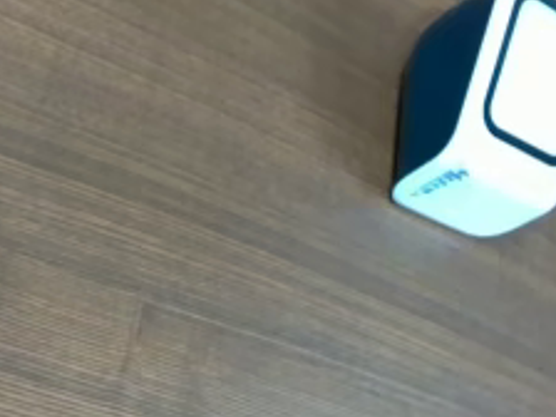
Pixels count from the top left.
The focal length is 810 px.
farther object (the point at (x=547, y=38) | the point at (x=227, y=249)): point at (x=547, y=38)
farther object (the point at (x=142, y=385) | the point at (x=537, y=177)): point at (x=537, y=177)
the point at (x=160, y=21) camera distance (cm): 41.8
the point at (x=281, y=21) depth value (cm): 47.2
